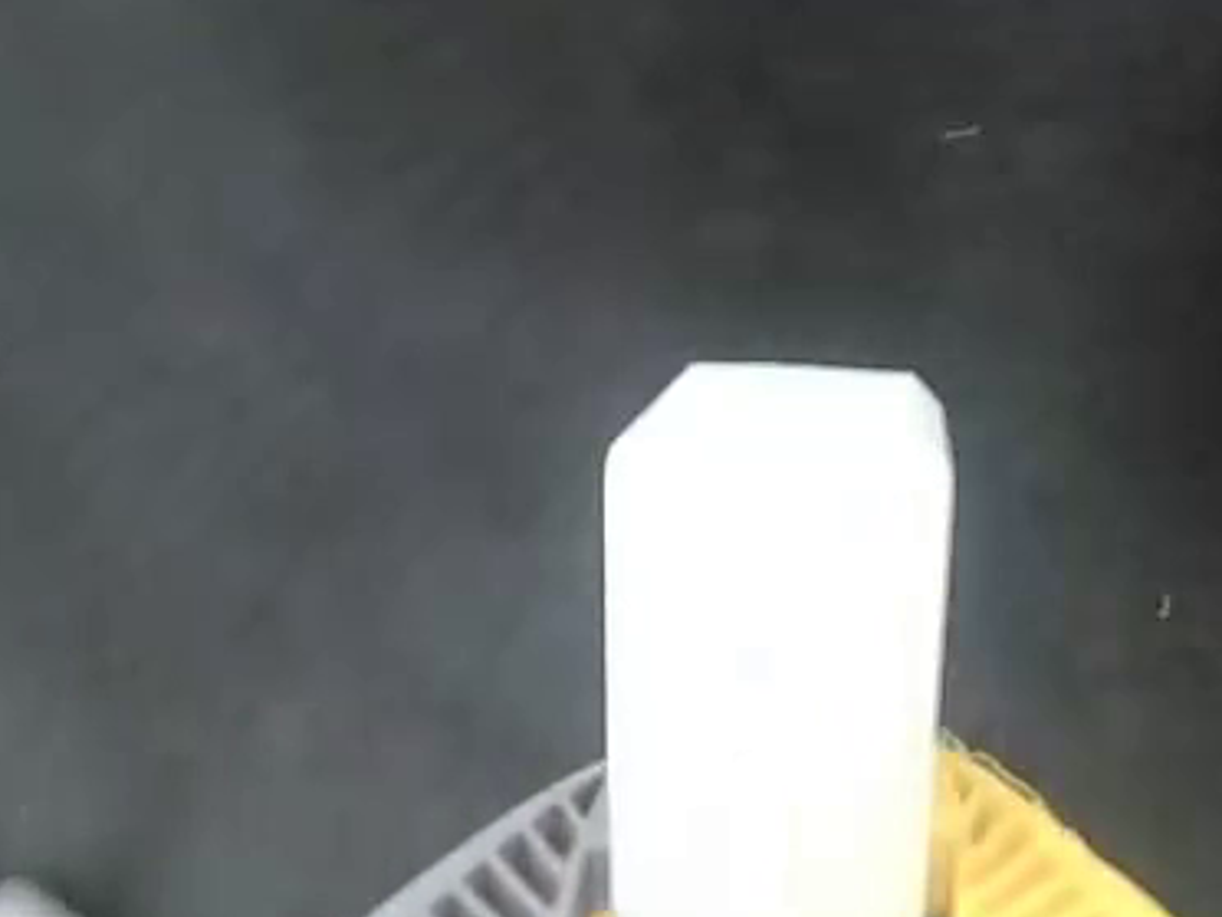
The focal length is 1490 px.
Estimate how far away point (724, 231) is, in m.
0.186
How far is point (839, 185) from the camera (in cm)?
18.2
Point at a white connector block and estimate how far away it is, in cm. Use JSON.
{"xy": [776, 494], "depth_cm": 9.6}
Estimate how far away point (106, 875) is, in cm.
22.5
